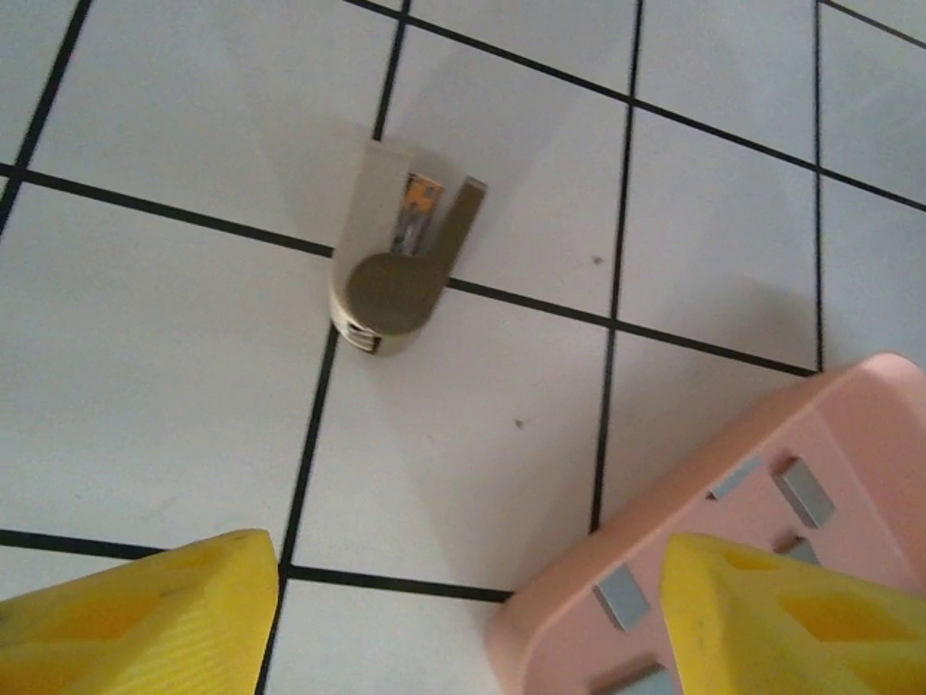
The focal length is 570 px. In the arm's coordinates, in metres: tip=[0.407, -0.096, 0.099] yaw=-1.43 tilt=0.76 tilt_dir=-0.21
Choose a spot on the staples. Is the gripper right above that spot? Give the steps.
Staples: at (805, 493)
Spot straight below the gripper: (375, 528)
Offset right in the image ≈ 0.164 m
Offset up in the image ≈ 0.010 m
Image right, in the arm's axes = (cos(yaw), sin(yaw)) = (cos(-1.43), sin(-1.43)) = (0.140, -0.990)
Image up, in the arm's axes = (-sin(yaw), cos(yaw)) = (0.990, 0.140)
Move = offset right * image right + offset up * image up = 0.164 * (0.140, -0.990) + 0.010 * (0.990, 0.140) = (0.033, -0.161) m
Target = tip + move = (0.407, -0.096) + (0.033, -0.161) = (0.440, -0.257) m
Distance to move = sqrt(0.033^2 + (-0.161)^2) = 0.164 m
Lined up (within 0.02 m)? 0.164 >= 0.02, so no
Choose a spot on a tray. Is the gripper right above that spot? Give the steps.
Tray: at (680, 500)
Spot straight below the gripper: (375, 528)
Offset right in the image ≈ 0.085 m
Offset up in the image ≈ 0.008 m
Image right, in the arm's axes = (cos(yaw), sin(yaw)) = (cos(-1.43), sin(-1.43)) = (0.140, -0.990)
Image up, in the arm's axes = (-sin(yaw), cos(yaw)) = (0.990, 0.140)
Move = offset right * image right + offset up * image up = 0.085 * (0.140, -0.990) + 0.008 * (0.990, 0.140) = (0.020, -0.083) m
Target = tip + move = (0.407, -0.096) + (0.020, -0.083) = (0.427, -0.179) m
Distance to move = sqrt(0.020^2 + (-0.083)^2) = 0.085 m
Lined up (within 0.02 m)? 0.085 >= 0.02, so no
